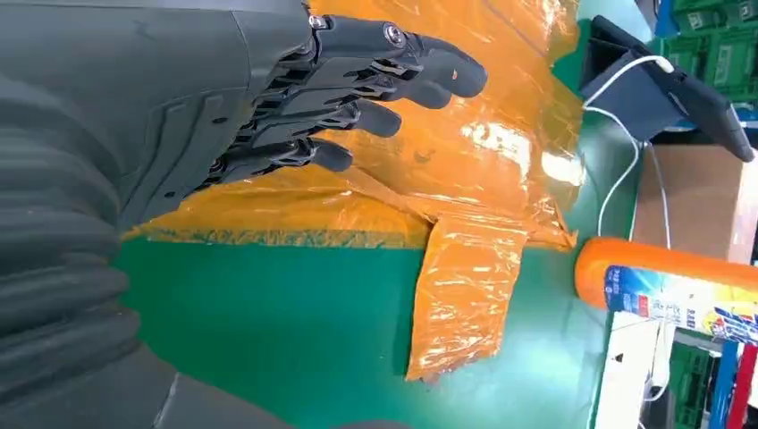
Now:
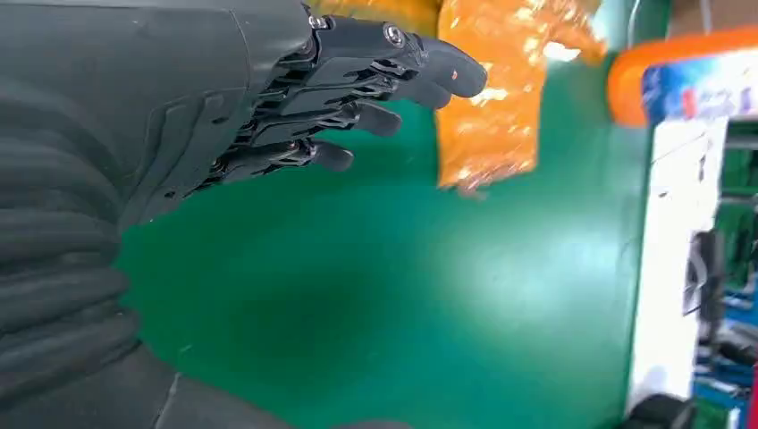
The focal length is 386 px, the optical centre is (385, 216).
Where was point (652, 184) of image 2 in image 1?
[610, 347]
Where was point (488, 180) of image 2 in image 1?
[453, 363]
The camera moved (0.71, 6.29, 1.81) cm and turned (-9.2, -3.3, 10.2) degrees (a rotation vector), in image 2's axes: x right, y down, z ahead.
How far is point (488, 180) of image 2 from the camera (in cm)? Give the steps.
Match in image 1: (453, 363)
Lens distortion: small
With the camera's turn undone = (453, 363) rotated by (9.2, 3.3, -10.2) degrees = (492, 282)
Shift in y = 282 - 180 = 102 px
Pixels from centre = 282 - 216 = 66 px
Depth = (focal length × move down - pixels from centre × move ahead) / shift = (386 × 6.29 - 66 × 1.81) / 102 = (2427.94 - 119.46) / 102 = 2308.48 / 102 = 22.6 cm
